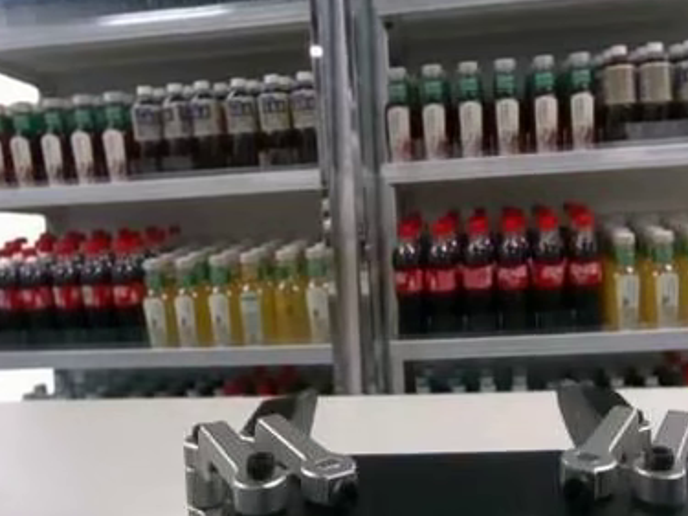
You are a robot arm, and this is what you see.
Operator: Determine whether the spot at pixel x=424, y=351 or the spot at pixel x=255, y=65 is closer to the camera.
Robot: spot at pixel x=424, y=351
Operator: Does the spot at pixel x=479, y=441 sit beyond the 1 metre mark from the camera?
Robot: No.
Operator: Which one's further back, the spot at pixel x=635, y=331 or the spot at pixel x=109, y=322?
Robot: spot at pixel x=109, y=322
